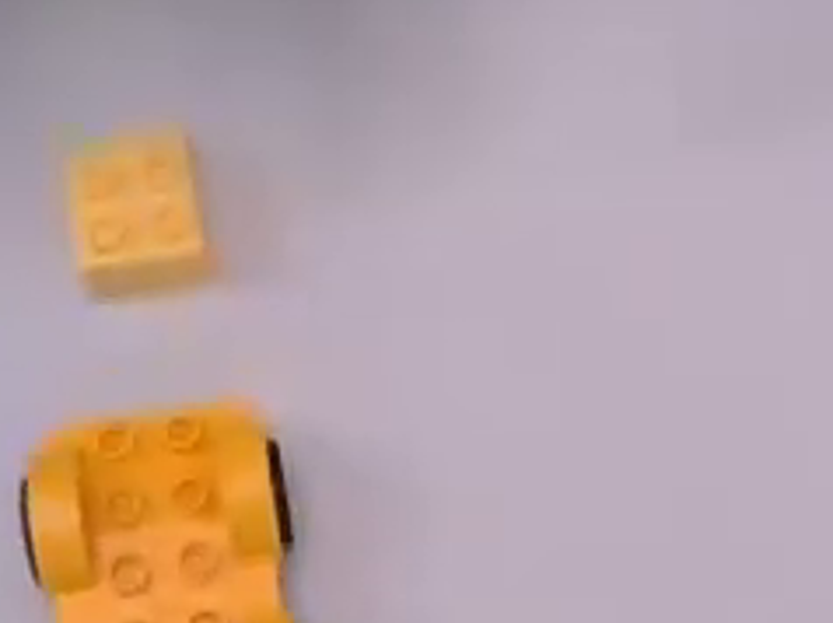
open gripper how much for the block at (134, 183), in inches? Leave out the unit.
1.3

